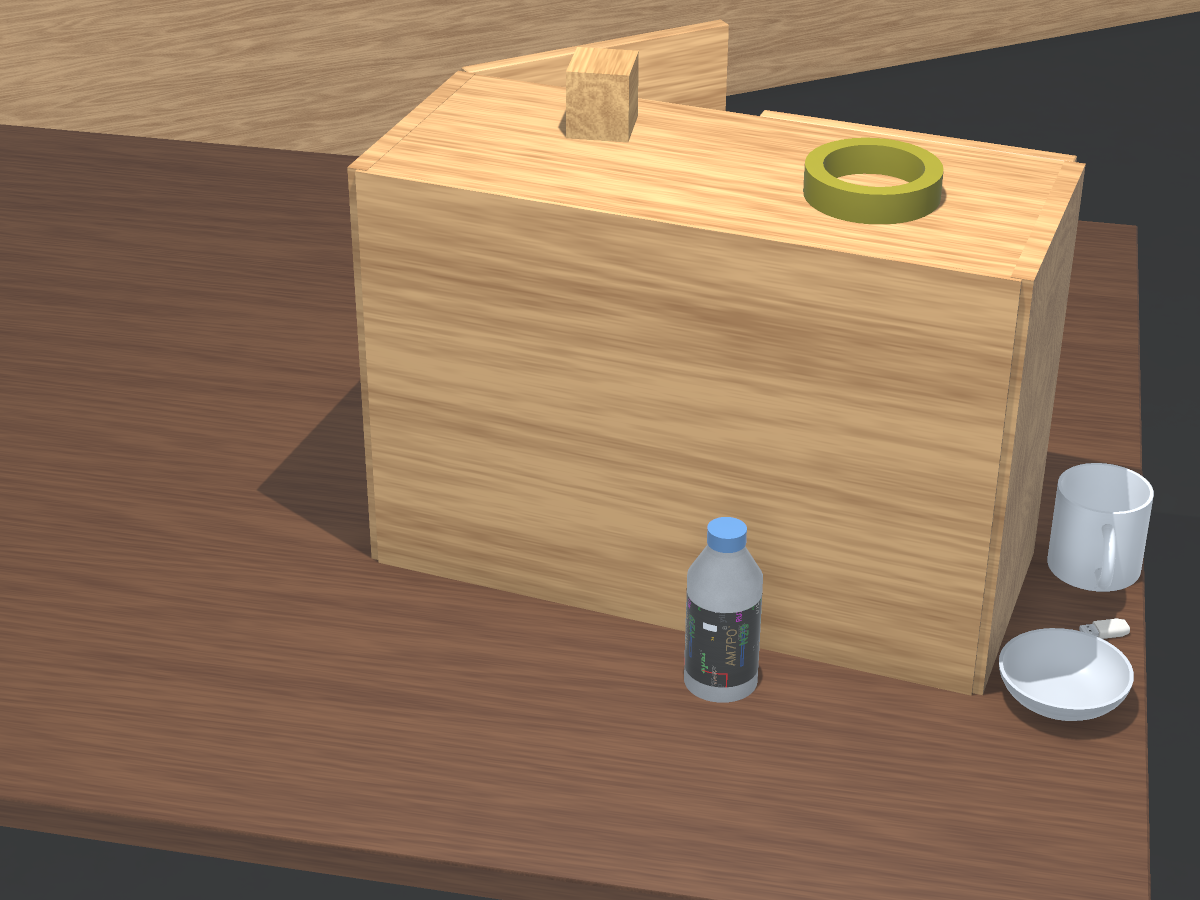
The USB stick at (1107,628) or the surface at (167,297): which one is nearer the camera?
the USB stick at (1107,628)
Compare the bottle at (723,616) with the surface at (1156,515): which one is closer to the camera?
the bottle at (723,616)
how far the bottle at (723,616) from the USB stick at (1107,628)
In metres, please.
0.34 m
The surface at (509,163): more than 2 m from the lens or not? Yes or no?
no
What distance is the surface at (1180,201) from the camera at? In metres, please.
4.29 m
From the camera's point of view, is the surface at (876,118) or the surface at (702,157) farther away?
the surface at (876,118)
